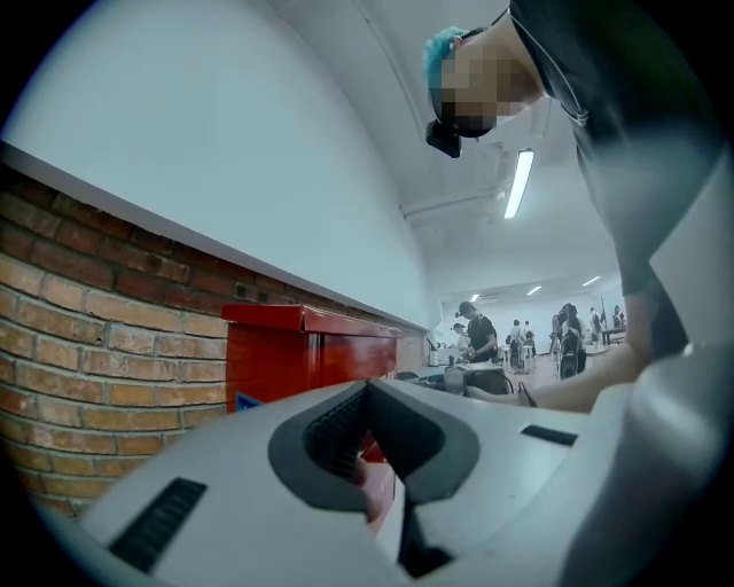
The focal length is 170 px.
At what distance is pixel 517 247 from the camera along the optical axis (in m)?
2.38

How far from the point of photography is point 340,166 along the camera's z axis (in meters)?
0.75

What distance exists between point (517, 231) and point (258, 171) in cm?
352.0

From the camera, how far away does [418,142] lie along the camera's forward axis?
1.35 meters

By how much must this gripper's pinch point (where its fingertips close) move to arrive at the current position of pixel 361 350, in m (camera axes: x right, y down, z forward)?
(-0.015, 0.035, 0.154)

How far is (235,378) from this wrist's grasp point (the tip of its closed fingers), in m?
0.21

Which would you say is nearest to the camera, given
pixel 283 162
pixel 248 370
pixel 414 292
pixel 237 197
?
pixel 248 370

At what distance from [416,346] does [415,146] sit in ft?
8.23

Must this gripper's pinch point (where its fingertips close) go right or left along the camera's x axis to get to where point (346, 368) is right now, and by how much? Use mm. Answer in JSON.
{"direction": "left", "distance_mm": 34}

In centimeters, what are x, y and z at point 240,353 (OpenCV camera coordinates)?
(-16.9, 8.0, 19.5)

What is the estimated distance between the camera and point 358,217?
0.88 metres

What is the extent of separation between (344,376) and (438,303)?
11.203 ft

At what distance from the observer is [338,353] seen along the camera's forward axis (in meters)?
0.20

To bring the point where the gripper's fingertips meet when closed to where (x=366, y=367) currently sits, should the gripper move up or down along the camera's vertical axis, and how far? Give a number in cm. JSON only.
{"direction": "down", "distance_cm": 6.7}

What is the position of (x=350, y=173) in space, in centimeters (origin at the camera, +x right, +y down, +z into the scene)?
(-8.9, -66.8, 84.6)

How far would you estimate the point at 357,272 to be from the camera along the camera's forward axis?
2.638 feet

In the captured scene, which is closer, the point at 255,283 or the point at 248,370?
the point at 248,370

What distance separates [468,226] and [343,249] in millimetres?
2548

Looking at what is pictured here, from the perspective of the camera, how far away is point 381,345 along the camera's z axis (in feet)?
1.13

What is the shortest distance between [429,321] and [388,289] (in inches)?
80.03

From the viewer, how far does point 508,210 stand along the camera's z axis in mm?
1746

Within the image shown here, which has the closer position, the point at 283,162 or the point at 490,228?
the point at 283,162

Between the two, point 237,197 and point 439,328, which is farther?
point 439,328

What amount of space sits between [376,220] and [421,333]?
2220mm

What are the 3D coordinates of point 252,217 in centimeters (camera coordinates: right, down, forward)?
(-27.3, -18.5, 35.4)

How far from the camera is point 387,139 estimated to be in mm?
1341

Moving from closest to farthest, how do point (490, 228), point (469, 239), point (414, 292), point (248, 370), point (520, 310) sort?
point (248, 370) < point (414, 292) < point (490, 228) < point (469, 239) < point (520, 310)
